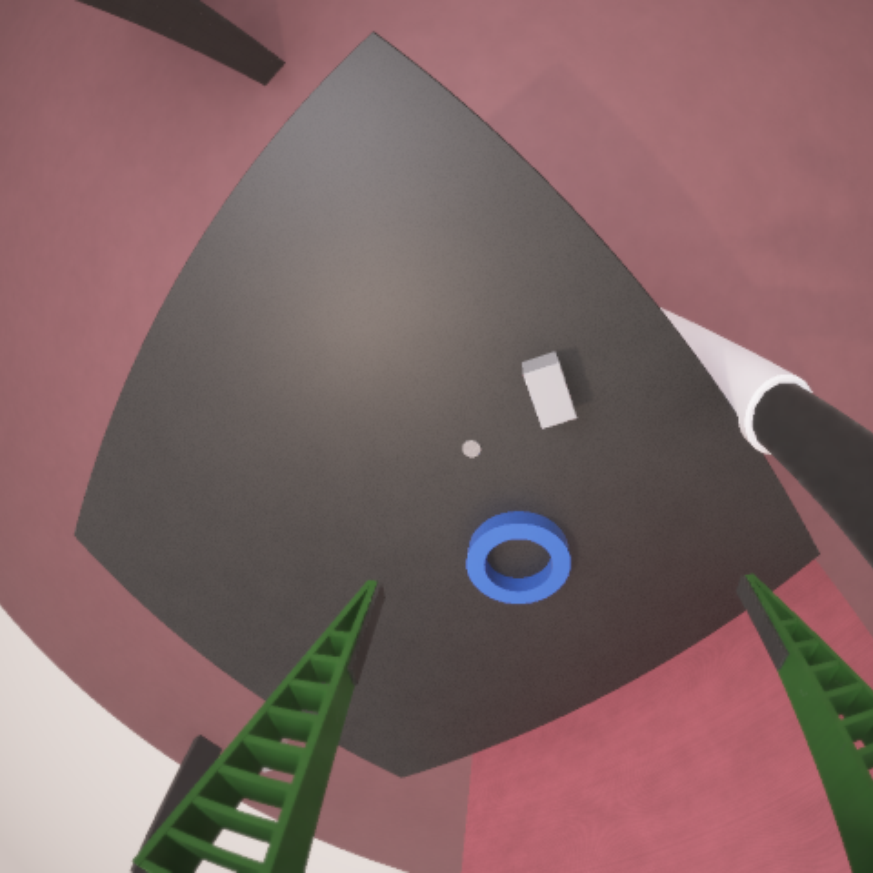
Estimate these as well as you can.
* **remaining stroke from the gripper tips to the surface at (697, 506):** 328 mm
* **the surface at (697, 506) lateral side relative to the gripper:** right
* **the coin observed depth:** 470 mm
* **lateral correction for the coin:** left
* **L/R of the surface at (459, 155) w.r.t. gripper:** left
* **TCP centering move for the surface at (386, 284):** left: 133 mm, up: 57 mm
